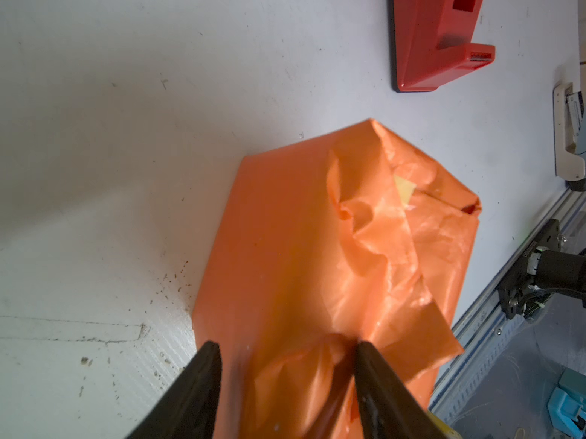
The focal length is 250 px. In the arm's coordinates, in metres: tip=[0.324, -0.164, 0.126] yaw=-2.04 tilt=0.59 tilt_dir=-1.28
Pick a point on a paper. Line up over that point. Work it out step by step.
Paper: pixel (280, 242)
Where the gripper would land: (285, 358)
Error right in the image ≈ 0.002 m
Error up in the image ≈ 0.039 m
Image right, in the arm's axes = (cos(yaw), sin(yaw)) = (cos(-2.04), sin(-2.04)) = (-0.452, -0.892)
Image up, in the arm's axes = (-sin(yaw), cos(yaw)) = (0.892, -0.452)
Move = error right × image right + error up × image up = 0.002 × (-0.452, -0.892) + 0.039 × (0.892, -0.452) = (0.034, -0.019) m
New position = tip + move = (0.324, -0.164) + (0.034, -0.019) = (0.358, -0.183) m
Length of the move = √(0.034² + (-0.019)²) = 0.039 m
Lined up before the move (within 0.02 m)? 0.039 ≥ 0.02, so no
